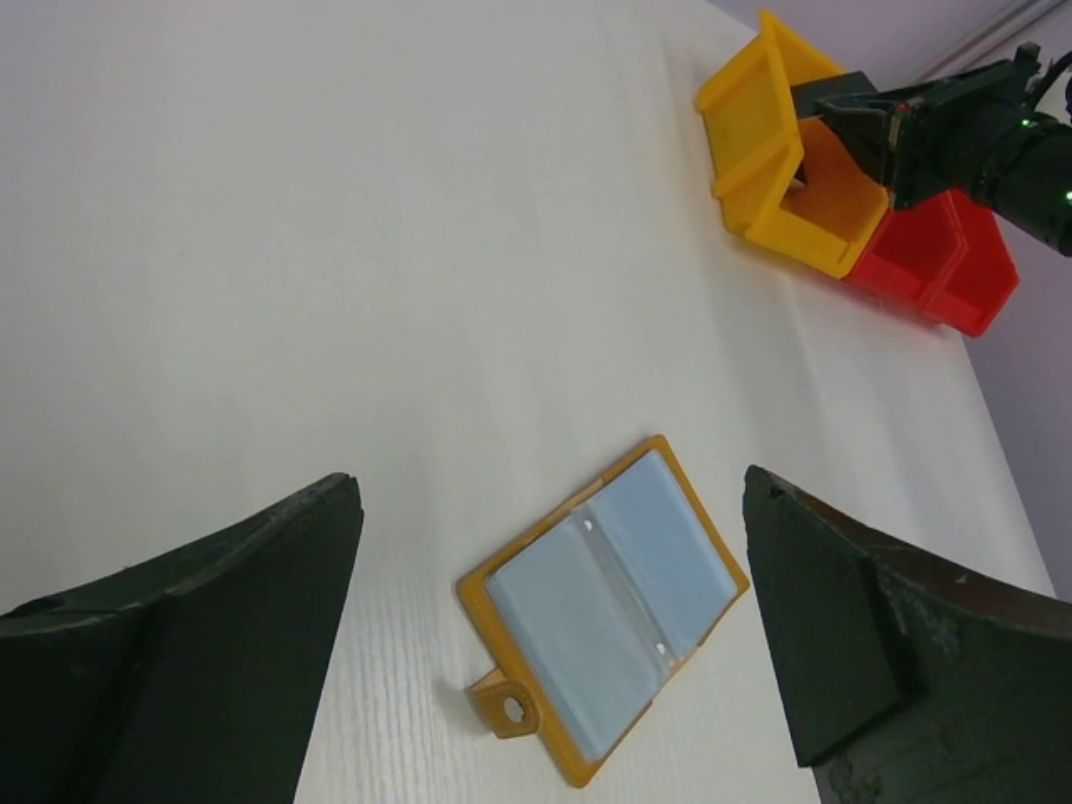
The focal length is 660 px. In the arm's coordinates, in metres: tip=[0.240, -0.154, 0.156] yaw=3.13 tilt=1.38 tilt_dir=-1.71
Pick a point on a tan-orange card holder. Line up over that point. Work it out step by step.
Tan-orange card holder: at (511, 699)
Where the gripper would land: (343, 587)
Error right in the image ≈ 0.064 m
Error up in the image ≈ -0.038 m
Image right, in the arm's axes = (cos(yaw), sin(yaw)) = (cos(3.13), sin(3.13)) = (-1.000, 0.012)
Image up, in the arm's axes = (-sin(yaw), cos(yaw)) = (-0.012, -1.000)
Move = error right · image right + error up · image up = 0.064 · (-1.000, 0.012) + (-0.038) · (-0.012, -1.000) = (-0.064, 0.039) m
Goal = tip + move = (0.240, -0.154) + (-0.064, 0.039) = (0.176, -0.115) m
Distance to move = √((-0.064)² + 0.039²) = 0.075 m
Lined up before moving (within 0.02 m)? 0.075 ≥ 0.02, so no
